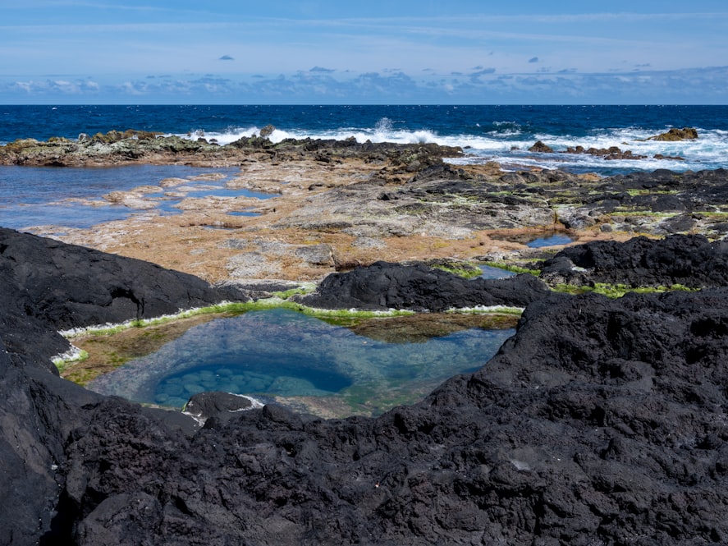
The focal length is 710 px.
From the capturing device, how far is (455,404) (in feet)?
23.7

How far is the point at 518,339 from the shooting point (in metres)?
9.14

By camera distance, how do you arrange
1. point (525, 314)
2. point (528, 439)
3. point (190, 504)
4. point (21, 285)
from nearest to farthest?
point (190, 504), point (528, 439), point (525, 314), point (21, 285)

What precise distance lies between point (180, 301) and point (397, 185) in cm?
2128

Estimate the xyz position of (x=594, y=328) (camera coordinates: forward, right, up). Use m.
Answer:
(9.09, 2.94, -0.70)

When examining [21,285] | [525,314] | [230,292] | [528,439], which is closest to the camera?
[528,439]

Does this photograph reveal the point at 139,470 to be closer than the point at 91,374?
Yes

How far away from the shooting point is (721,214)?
2437 cm

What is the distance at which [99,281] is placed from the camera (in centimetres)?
1378

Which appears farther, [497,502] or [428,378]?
[428,378]

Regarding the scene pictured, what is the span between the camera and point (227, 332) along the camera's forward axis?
13549 mm

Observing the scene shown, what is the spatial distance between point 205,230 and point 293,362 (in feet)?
37.9

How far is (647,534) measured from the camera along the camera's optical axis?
16.3ft

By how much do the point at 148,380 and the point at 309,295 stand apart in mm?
4716

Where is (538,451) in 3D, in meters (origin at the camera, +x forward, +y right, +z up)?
(5.55, 1.36, -1.40)

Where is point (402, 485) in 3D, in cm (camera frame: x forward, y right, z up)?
(529, 29, -159)

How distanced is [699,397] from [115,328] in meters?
10.4

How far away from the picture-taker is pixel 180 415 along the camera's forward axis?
8.24m

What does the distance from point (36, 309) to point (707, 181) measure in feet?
98.6

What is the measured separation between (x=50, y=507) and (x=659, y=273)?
1445 cm

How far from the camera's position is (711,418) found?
21.3 feet

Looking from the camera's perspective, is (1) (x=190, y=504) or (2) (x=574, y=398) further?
(2) (x=574, y=398)

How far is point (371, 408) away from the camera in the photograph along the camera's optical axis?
9972mm
